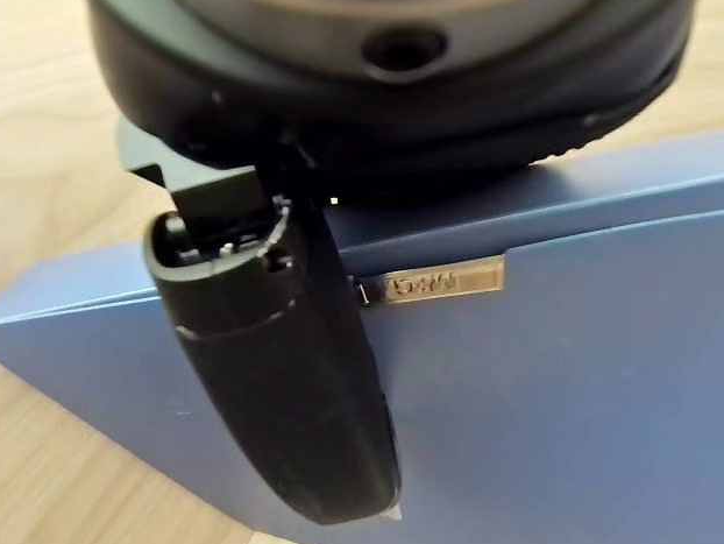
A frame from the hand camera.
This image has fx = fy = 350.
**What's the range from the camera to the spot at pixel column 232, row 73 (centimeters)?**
4.9 cm

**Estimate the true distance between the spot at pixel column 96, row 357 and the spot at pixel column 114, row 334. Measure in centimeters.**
1.2 cm

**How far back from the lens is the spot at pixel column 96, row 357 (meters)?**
0.113 m

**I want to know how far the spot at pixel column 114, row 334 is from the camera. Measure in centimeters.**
11.0 cm

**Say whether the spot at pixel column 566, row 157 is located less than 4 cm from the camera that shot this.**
No

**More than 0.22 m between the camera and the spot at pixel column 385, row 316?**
No

